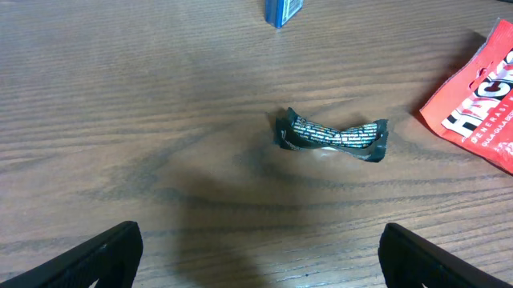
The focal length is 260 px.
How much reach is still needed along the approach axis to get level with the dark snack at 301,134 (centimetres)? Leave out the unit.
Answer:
9
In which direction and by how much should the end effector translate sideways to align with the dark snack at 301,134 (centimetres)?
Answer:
right: 3
